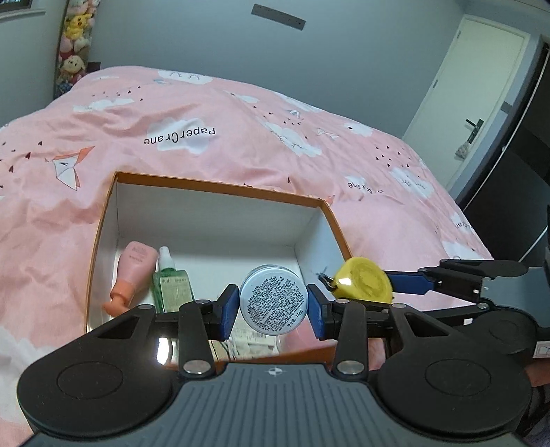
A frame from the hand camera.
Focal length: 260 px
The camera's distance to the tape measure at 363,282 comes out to 7 inches.
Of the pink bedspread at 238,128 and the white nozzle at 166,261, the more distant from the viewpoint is the pink bedspread.
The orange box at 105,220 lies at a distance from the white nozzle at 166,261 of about 4 inches.
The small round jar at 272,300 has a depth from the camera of 5 inches.
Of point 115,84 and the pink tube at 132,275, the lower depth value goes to the pink tube at 132,275.
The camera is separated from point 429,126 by 85 inches.
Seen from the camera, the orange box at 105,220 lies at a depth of 9 inches.
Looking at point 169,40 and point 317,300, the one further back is point 169,40.
